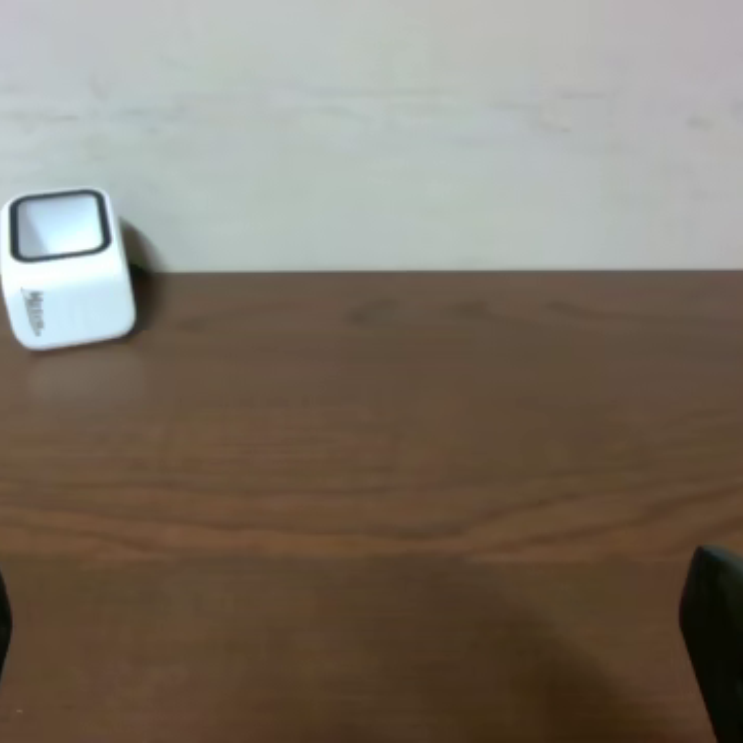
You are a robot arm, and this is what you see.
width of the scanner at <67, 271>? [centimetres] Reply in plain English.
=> 8.2 cm
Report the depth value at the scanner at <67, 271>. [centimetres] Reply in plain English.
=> 46.9 cm or so.
